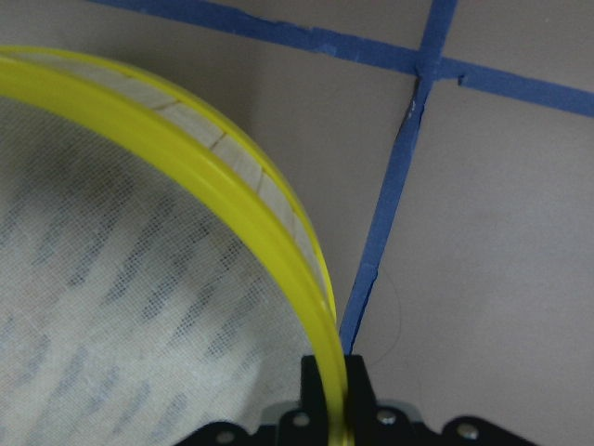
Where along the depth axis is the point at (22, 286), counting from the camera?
15.4 cm
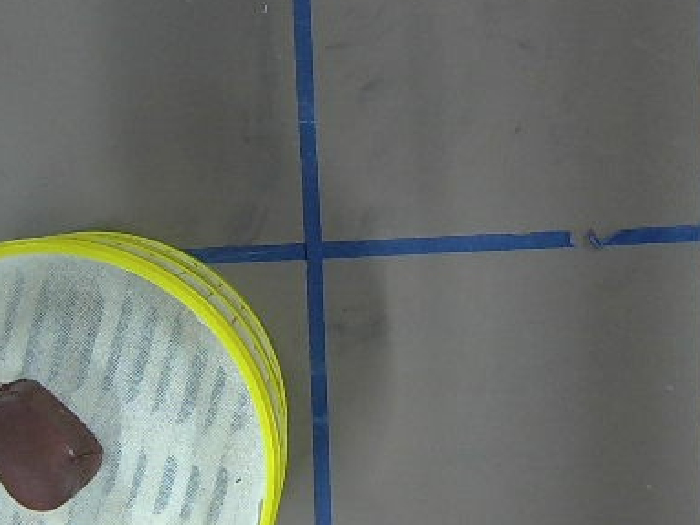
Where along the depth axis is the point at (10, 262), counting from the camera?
41.3 cm
